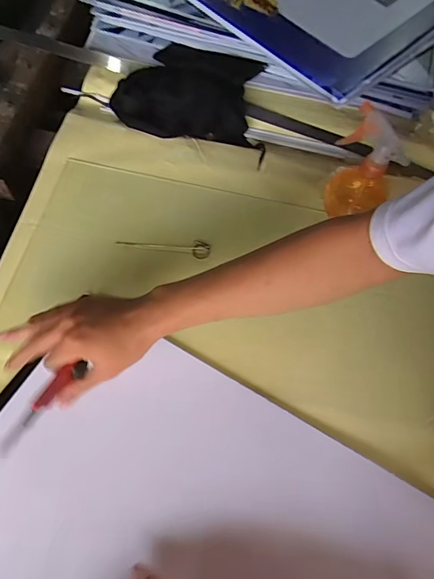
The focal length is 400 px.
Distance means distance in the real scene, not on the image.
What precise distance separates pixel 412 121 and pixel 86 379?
0.678 metres

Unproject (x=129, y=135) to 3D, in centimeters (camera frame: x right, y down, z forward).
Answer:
(-14.7, -25.7, 66.0)

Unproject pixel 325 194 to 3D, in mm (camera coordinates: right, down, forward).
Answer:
(167, -147, 611)

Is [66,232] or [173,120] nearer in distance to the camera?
[66,232]

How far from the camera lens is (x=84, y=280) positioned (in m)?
0.556

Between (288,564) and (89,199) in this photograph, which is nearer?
(288,564)

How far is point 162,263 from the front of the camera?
1.864 ft

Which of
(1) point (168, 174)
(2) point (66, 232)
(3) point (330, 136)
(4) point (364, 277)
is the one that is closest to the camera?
(4) point (364, 277)

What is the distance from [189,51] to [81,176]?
1.014ft

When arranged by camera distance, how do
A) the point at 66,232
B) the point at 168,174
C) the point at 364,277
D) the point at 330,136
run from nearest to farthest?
the point at 364,277
the point at 66,232
the point at 168,174
the point at 330,136

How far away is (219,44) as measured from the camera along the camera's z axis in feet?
2.243

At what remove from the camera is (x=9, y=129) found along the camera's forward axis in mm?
609

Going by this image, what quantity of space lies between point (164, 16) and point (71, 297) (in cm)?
51.4

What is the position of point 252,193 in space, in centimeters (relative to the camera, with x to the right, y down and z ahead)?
(5.7, -15.2, 62.6)

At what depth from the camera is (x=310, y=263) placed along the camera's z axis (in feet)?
1.337

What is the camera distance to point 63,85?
692mm

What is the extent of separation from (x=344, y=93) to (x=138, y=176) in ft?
1.127

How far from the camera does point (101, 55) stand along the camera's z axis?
27.55 inches

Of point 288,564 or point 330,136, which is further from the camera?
point 330,136

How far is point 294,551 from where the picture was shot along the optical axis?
17.28 inches

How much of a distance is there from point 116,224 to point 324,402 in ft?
1.246

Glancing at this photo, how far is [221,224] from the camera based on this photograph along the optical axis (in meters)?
0.590

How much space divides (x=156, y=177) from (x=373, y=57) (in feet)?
1.331
